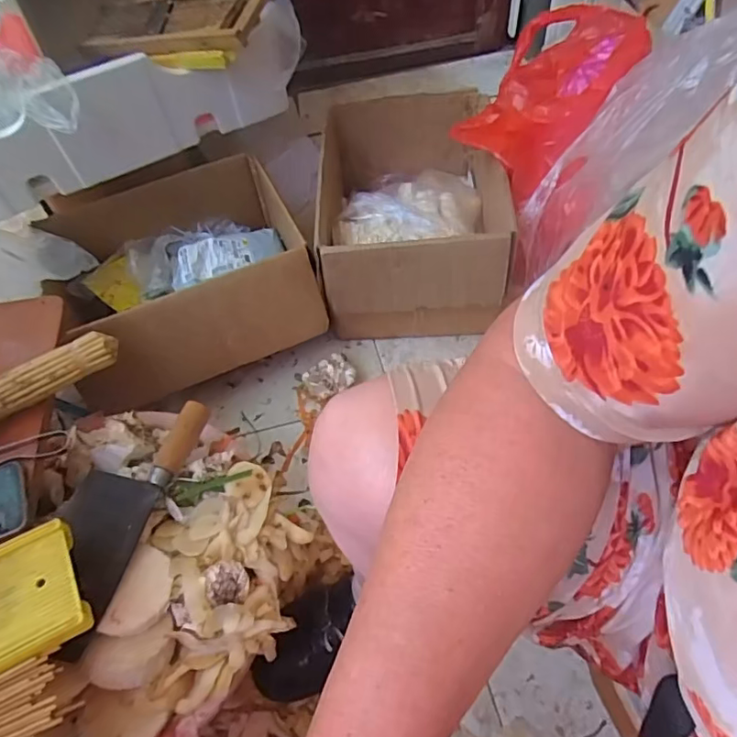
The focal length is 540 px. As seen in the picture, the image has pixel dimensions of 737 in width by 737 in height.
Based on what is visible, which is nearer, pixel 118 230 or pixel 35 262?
pixel 35 262

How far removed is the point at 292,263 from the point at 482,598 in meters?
0.679

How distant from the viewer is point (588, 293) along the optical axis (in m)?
0.213

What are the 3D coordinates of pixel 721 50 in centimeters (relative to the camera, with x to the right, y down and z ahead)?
(41.0, -36.8, 62.6)

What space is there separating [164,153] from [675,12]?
3.628 ft

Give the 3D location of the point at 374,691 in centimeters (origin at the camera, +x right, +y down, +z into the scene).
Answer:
(0.2, 11.2, 18.7)

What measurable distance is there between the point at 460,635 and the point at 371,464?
0.109 meters

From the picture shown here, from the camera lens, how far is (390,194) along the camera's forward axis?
0.917 m

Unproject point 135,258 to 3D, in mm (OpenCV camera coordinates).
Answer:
(-410, -192, 948)

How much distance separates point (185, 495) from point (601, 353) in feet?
1.618

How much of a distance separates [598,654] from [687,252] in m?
0.333

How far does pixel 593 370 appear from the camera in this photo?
0.212 meters

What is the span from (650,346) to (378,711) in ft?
0.512

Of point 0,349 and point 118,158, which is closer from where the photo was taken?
point 0,349

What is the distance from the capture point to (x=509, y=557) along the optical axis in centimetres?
21.4

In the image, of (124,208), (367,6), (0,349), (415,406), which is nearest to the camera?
(415,406)

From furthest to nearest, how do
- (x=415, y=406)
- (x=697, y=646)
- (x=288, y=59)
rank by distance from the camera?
(x=288, y=59), (x=415, y=406), (x=697, y=646)

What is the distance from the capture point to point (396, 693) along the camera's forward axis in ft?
0.610

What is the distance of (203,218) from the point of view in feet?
3.575

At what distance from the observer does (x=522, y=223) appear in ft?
2.848

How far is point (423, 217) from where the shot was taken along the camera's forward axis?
2.847ft

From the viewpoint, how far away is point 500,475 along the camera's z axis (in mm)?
221

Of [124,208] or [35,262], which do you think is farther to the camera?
[124,208]
